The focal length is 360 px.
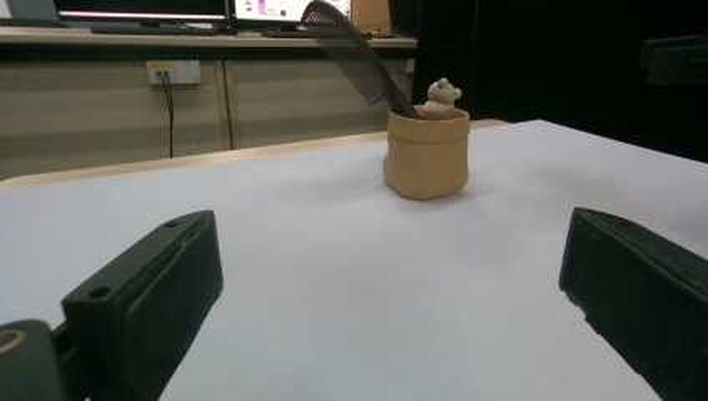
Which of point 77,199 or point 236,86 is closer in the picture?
point 77,199

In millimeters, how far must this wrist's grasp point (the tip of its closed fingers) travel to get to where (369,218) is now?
200

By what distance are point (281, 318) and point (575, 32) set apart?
1.26 m

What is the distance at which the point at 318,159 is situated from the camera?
43.1cm

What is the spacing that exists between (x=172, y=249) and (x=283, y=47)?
1.27 metres

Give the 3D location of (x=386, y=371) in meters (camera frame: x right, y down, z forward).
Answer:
(0.016, 0.084, 0.178)

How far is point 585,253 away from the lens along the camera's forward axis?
86 mm

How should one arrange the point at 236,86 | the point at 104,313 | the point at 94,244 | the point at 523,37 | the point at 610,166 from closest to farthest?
the point at 104,313 → the point at 94,244 → the point at 610,166 → the point at 523,37 → the point at 236,86

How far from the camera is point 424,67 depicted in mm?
1404

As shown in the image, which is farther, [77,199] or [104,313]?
[77,199]

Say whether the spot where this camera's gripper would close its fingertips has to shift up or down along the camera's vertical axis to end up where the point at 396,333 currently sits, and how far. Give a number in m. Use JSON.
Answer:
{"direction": "down", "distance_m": 0.066}

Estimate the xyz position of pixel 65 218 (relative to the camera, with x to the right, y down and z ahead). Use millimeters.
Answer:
(-233, 14, 290)

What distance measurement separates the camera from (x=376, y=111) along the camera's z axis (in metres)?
1.80

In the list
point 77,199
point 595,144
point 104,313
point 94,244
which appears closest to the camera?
point 104,313

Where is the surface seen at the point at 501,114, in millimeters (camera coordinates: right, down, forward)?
(564, -332, 1386)

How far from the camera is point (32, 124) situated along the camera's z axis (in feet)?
3.76

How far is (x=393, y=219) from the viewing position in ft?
1.03

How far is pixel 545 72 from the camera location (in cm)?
119.1

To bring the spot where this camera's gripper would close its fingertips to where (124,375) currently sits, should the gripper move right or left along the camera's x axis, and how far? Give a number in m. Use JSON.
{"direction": "left", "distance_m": 0.046}

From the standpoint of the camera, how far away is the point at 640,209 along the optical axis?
1.157ft

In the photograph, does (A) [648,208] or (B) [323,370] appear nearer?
(B) [323,370]

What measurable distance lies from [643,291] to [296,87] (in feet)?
5.24

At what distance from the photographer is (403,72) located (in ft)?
5.74

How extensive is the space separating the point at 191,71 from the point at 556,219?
4.369ft

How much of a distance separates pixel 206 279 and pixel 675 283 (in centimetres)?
9.2

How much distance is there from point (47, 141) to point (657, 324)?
1559mm

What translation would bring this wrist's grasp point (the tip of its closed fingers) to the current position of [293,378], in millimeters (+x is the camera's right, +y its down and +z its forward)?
(-39, 77, 59)
